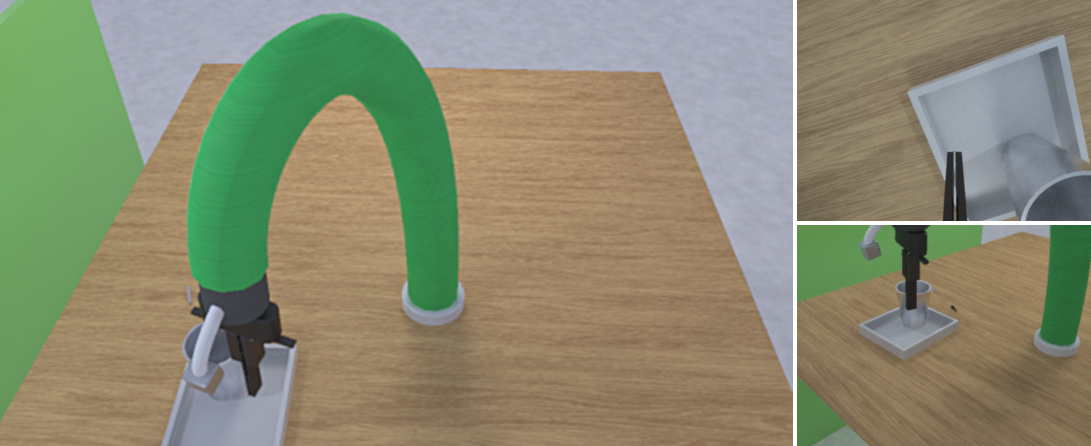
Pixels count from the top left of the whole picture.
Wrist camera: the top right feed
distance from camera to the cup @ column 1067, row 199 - 7.1 in
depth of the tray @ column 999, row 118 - 8.1 in
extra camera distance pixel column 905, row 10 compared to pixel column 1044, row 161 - 1.3 in
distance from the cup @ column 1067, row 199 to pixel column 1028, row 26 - 6.2 in
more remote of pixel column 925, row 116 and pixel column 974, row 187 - pixel column 974, row 187
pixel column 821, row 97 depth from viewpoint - 7.9 in
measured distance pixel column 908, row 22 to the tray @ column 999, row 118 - 4.9 in
